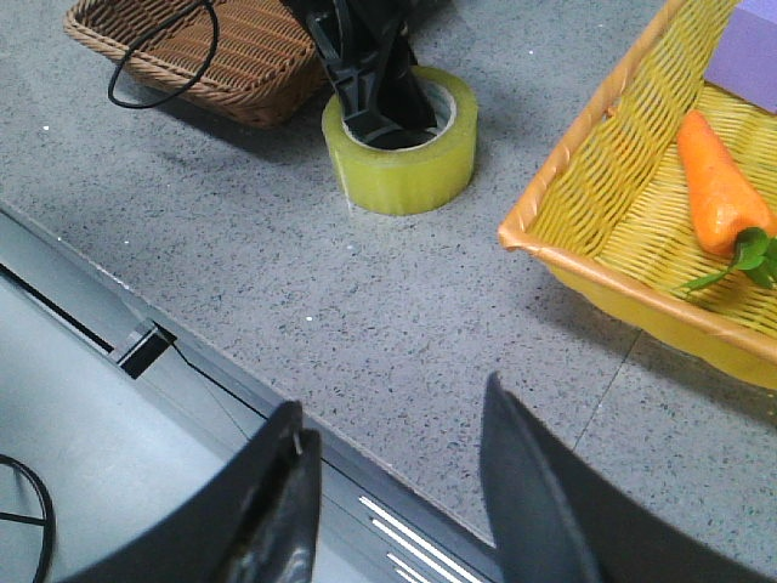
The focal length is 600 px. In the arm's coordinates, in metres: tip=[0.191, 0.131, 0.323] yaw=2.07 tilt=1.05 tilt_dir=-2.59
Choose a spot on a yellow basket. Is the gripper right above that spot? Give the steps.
Yellow basket: pixel (600, 213)
Going straight down, the gripper lands: below the image
Gap right in the image ≈ 0.112 m
Gap up in the image ≈ 0.216 m
Image right, in the arm's axes = (cos(yaw), sin(yaw)) = (cos(2.07), sin(2.07)) = (-0.479, 0.878)
Image up, in the arm's axes = (-sin(yaw), cos(yaw)) = (-0.878, -0.479)
Move = gap right * image right + gap up * image up = 0.112 * (-0.479, 0.878) + 0.216 * (-0.878, -0.479) = (-0.243, -0.005) m
New position = tip + move = (0.191, 0.131) + (-0.243, -0.005) = (-0.052, 0.126) m
Distance to move = sqrt((-0.243)^2 + (-0.005)^2) = 0.243 m
Lined up (within 0.02 m)? 0.243 >= 0.02, so no
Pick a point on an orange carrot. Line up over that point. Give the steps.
Orange carrot: pixel (726, 205)
Going straight down, the gripper lands: below the image
Gap right in the image ≈ 0.174 m
Gap up in the image ≈ 0.198 m
Image right, in the arm's axes = (cos(yaw), sin(yaw)) = (cos(2.07), sin(2.07)) = (-0.479, 0.878)
Image up, in the arm's axes = (-sin(yaw), cos(yaw)) = (-0.878, -0.479)
Move = gap right * image right + gap up * image up = 0.174 * (-0.479, 0.878) + 0.198 * (-0.878, -0.479) = (-0.257, 0.058) m
New position = tip + move = (0.191, 0.131) + (-0.257, 0.058) = (-0.066, 0.189) m
Distance to move = sqrt((-0.257)^2 + 0.058^2) = 0.263 m
Lined up before moving (within 0.02 m)? 0.263 >= 0.02, so no
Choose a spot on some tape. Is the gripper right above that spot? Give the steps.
Tape: pixel (408, 181)
Going straight down, the gripper lands: below the image
Gap right in the image ≈ -0.005 m
Gap up in the image ≈ 0.267 m
Image right, in the arm's axes = (cos(yaw), sin(yaw)) = (cos(2.07), sin(2.07)) = (-0.479, 0.878)
Image up, in the arm's axes = (-sin(yaw), cos(yaw)) = (-0.878, -0.479)
Move = gap right * image right + gap up * image up = -0.005 * (-0.479, 0.878) + 0.267 * (-0.878, -0.479) = (-0.232, -0.132) m
New position = tip + move = (0.191, 0.131) + (-0.232, -0.132) = (-0.041, -0.001) m
Distance to move = sqrt((-0.232)^2 + (-0.132)^2) = 0.267 m
Lined up (within 0.02 m)? 0.267 >= 0.02, so no
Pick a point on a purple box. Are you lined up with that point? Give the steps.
Purple box: pixel (743, 66)
Going straight down, the gripper lands: below the image
Gap right in the image ≈ 0.238 m
Gap up in the image ≈ 0.341 m
Image right, in the arm's axes = (cos(yaw), sin(yaw)) = (cos(2.07), sin(2.07)) = (-0.479, 0.878)
Image up, in the arm's axes = (-sin(yaw), cos(yaw)) = (-0.878, -0.479)
Move = gap right * image right + gap up * image up = 0.238 * (-0.479, 0.878) + 0.341 * (-0.878, -0.479) = (-0.413, 0.046) m
New position = tip + move = (0.191, 0.131) + (-0.413, 0.046) = (-0.222, 0.177) m
Distance to move = sqrt((-0.413)^2 + 0.046^2) = 0.416 m
Lined up (within 0.02 m)? 0.416 >= 0.02, so no
